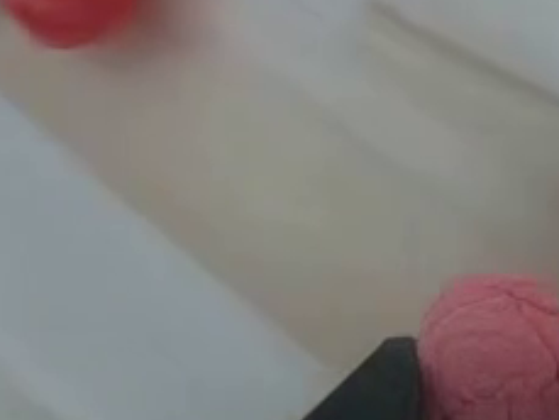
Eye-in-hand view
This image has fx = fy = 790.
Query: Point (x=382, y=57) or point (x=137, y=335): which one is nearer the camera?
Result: Should be point (x=382, y=57).
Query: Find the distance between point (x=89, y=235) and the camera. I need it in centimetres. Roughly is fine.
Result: Point (x=89, y=235) sits about 15 cm away.
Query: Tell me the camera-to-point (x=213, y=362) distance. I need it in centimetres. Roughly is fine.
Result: Maybe 14 cm.
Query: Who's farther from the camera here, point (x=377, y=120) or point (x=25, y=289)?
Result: Point (x=25, y=289).
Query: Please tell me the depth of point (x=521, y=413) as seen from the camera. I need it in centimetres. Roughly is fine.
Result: Roughly 9 cm from the viewpoint.
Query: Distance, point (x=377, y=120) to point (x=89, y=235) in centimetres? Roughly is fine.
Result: About 6 cm, straight-line.
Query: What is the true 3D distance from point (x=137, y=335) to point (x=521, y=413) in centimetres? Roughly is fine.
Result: About 8 cm, straight-line.
